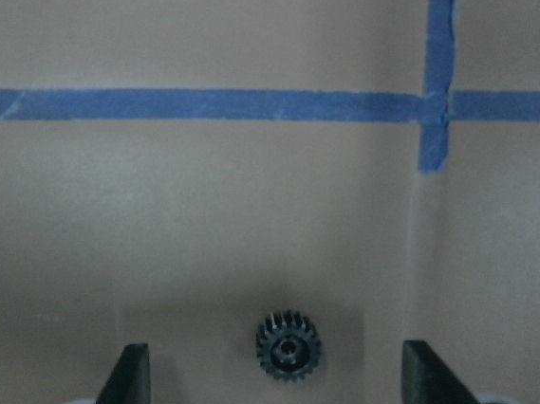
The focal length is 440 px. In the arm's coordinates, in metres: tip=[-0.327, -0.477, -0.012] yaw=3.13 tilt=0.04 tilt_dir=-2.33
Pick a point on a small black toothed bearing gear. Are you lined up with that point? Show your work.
Small black toothed bearing gear: pixel (288, 341)
Where the gripper would land: (272, 353)
Offset right in the image ~ 0.005 m
Offset up in the image ~ 0.009 m
Image right, in the arm's axes = (cos(yaw), sin(yaw)) = (cos(3.13), sin(3.13)) = (-1.000, 0.012)
Image up, in the arm's axes = (-sin(yaw), cos(yaw)) = (-0.012, -1.000)
Move = offset right * image right + offset up * image up = 0.005 * (-1.000, 0.012) + 0.009 * (-0.012, -1.000) = (-0.005, -0.009) m
New position = tip + move = (-0.327, -0.477) + (-0.005, -0.009) = (-0.332, -0.486) m
Length of the move = sqrt((-0.005)**2 + (-0.009)**2) = 0.010 m
Lined up (within 0.02 m)? 0.010 < 0.02, so yes
